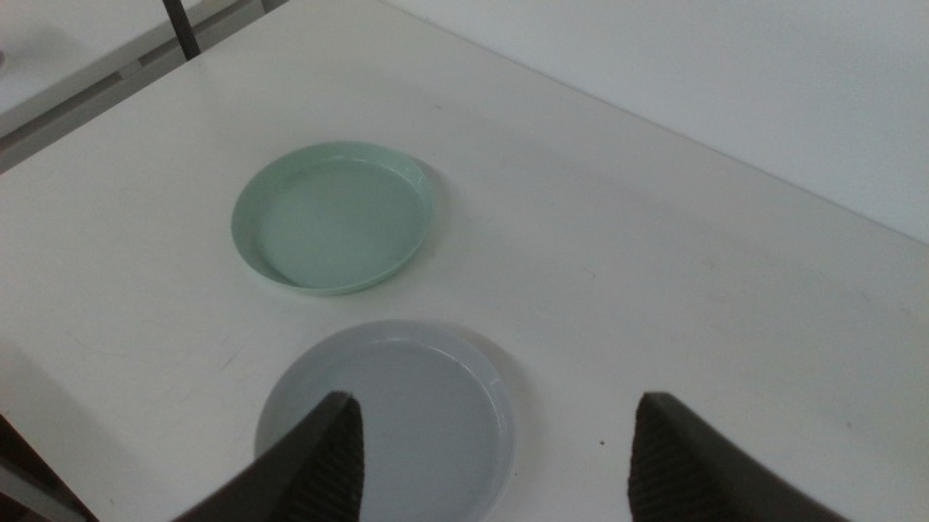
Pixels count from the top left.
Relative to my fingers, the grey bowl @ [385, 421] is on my left.
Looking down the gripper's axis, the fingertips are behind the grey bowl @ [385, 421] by 0.32 m.
